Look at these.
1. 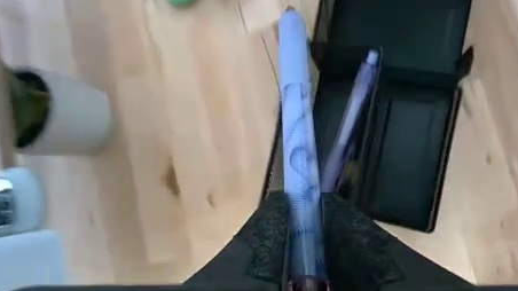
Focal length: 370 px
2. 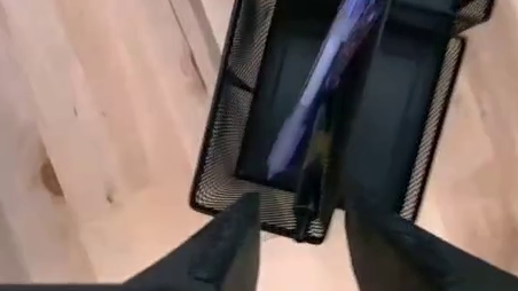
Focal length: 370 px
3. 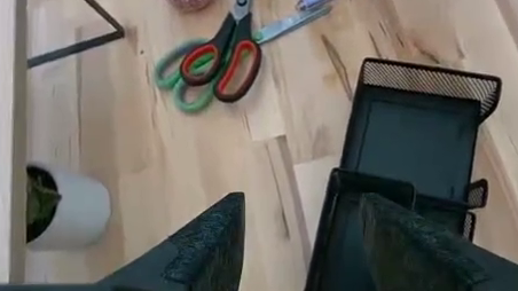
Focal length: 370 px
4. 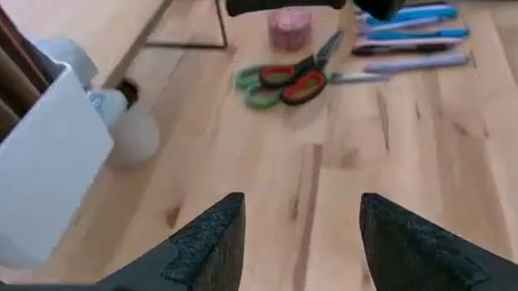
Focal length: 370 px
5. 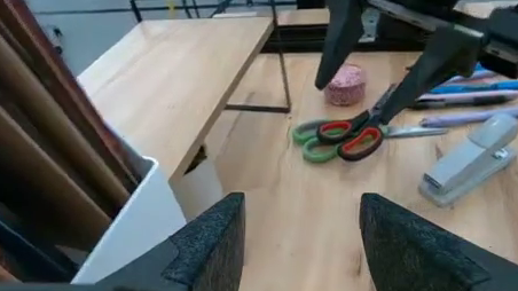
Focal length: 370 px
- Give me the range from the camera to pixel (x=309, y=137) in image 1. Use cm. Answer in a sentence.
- The distance from the camera to pixel (x=309, y=137) in image 1 comes out to 10.7cm.
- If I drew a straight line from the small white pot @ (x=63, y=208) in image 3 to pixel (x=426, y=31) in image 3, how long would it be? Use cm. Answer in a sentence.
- The real-world distance between the small white pot @ (x=63, y=208) in image 3 and pixel (x=426, y=31) in image 3 is approximately 36.5cm.
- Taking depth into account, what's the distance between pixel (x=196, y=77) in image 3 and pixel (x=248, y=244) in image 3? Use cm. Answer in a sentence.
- distance from pixel (x=196, y=77) in image 3 to pixel (x=248, y=244) in image 3 is roughly 16.7cm
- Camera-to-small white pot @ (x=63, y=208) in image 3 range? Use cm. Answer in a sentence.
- From the lens, the small white pot @ (x=63, y=208) in image 3 is about 31.5cm away.
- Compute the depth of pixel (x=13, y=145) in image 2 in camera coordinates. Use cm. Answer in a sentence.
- The distance between the lens and pixel (x=13, y=145) in image 2 is 25.3cm.
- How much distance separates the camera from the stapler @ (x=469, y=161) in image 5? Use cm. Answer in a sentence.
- From where the picture was taken, the stapler @ (x=469, y=161) in image 5 is about 38.7cm away.
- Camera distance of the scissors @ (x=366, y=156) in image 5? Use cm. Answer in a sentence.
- Looking through the camera, the scissors @ (x=366, y=156) in image 5 is about 44.1cm away.
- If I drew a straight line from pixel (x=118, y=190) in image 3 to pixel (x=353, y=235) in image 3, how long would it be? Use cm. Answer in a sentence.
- Measured in 3D, the distance from pixel (x=118, y=190) in image 3 to pixel (x=353, y=235) in image 3 is 23.5cm.
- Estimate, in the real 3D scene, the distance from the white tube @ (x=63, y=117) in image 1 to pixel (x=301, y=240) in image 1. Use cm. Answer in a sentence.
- Between the white tube @ (x=63, y=117) in image 1 and pixel (x=301, y=240) in image 1, the distance is 29.0cm.
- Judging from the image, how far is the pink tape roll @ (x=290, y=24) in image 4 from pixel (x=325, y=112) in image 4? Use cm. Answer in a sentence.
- The pink tape roll @ (x=290, y=24) in image 4 and pixel (x=325, y=112) in image 4 sit about 14.6cm from each other.
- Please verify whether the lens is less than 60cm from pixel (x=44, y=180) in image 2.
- yes
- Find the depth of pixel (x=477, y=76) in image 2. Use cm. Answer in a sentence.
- From the lens, pixel (x=477, y=76) in image 2 is about 21.7cm away.
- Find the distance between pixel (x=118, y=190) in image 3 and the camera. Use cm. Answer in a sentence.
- Measured from the camera, pixel (x=118, y=190) in image 3 is 38.1cm away.
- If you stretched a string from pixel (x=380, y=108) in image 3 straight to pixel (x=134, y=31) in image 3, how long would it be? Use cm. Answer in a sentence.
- Between pixel (x=380, y=108) in image 3 and pixel (x=134, y=31) in image 3, the distance is 28.8cm.
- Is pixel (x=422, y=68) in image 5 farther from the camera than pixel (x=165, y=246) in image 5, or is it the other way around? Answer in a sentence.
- For pixel (x=422, y=68) in image 5 versus pixel (x=165, y=246) in image 5, the deeper object is pixel (x=422, y=68) in image 5.
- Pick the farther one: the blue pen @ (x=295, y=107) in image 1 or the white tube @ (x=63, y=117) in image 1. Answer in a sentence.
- Comparing the blue pen @ (x=295, y=107) in image 1 with the white tube @ (x=63, y=117) in image 1, the object at greater depth is the white tube.
